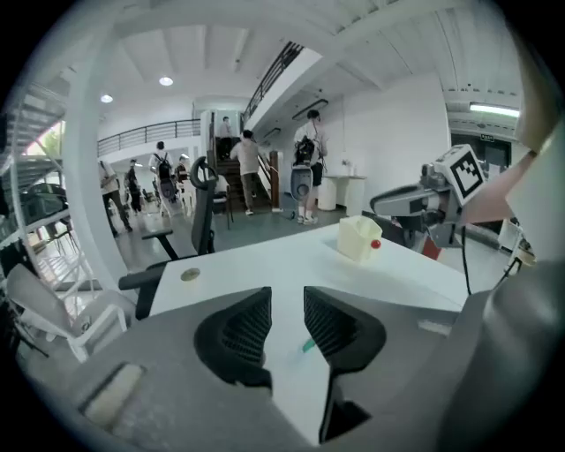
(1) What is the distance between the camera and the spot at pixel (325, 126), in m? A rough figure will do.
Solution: 2.80 m
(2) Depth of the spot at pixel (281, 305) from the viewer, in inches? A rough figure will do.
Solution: 10 in
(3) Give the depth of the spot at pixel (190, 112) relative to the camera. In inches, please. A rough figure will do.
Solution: 150 in
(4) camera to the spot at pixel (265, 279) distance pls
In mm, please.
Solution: 321 mm
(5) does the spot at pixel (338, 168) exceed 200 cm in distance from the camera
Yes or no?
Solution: Yes
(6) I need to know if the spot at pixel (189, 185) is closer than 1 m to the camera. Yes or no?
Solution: No
